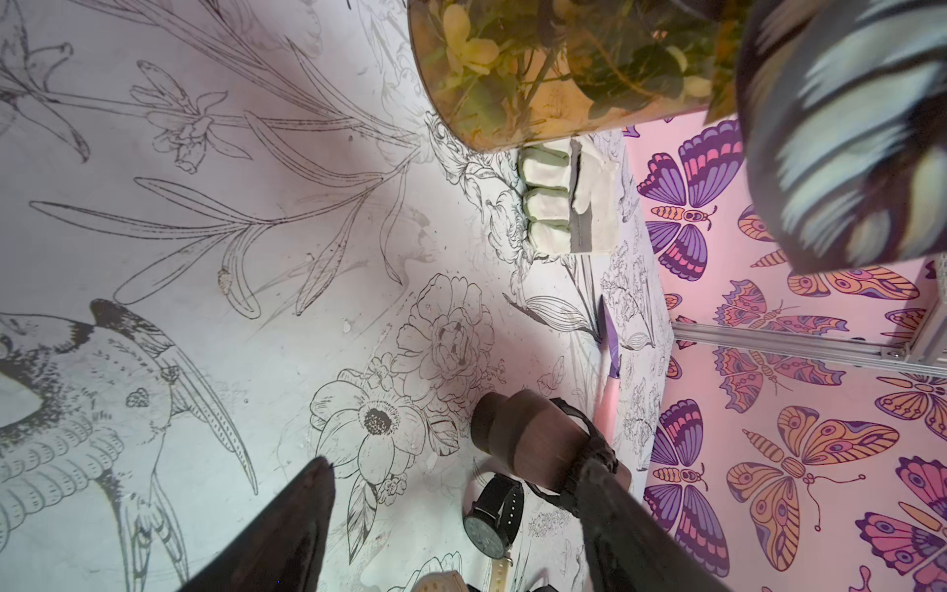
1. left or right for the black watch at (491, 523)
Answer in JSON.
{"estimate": "right"}
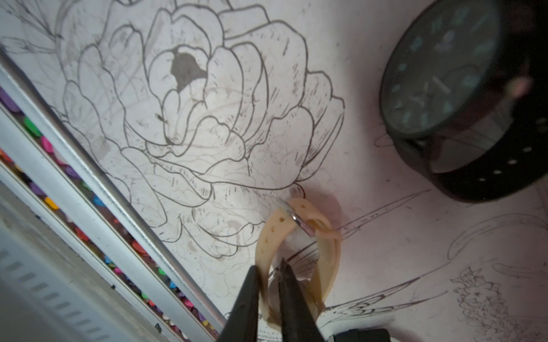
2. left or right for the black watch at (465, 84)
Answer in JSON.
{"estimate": "right"}
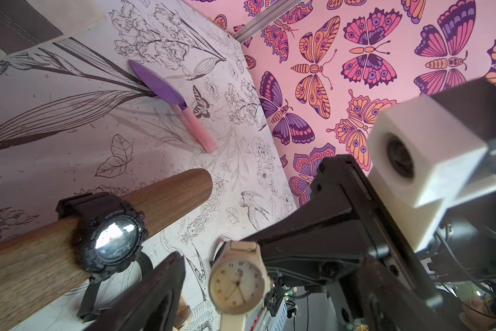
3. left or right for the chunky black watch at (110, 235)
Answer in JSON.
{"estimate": "left"}
